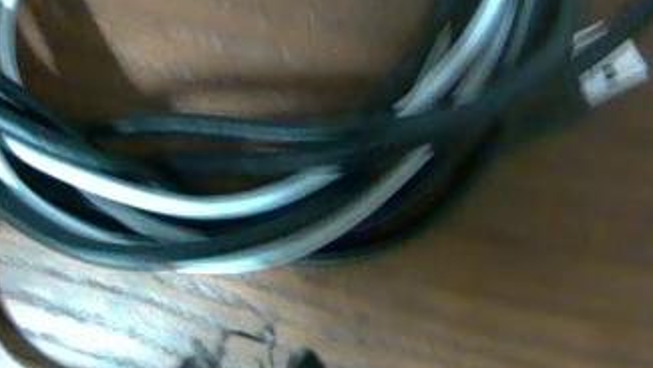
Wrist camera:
Operator: what depth is the point at 324,292 at
I need it in inches.
Robot: 5.3 in.
Operator: depth of the point at 422,338
I need it in inches.
Robot: 5.3 in.
Operator: What depth does the camera see the point at 85,35 at? I need it in inches.
Robot: 5.1 in.
Operator: Estimate the distance between the camera and the point at 47,230. I need it in inches.
Robot: 4.6 in.
Operator: distance camera the point at 573,360
I need it in inches.
Robot: 5.4 in.
Operator: Depth of the point at 300,238 from the viewer? I need it in inches.
Robot: 4.7 in.
Operator: Depth reading at the point at 388,284? I need it in inches.
Robot: 5.3 in.
Operator: What is the Euclidean distance between the point at 388,284 and the point at 573,360? I need it in inches.
Robot: 1.5 in.
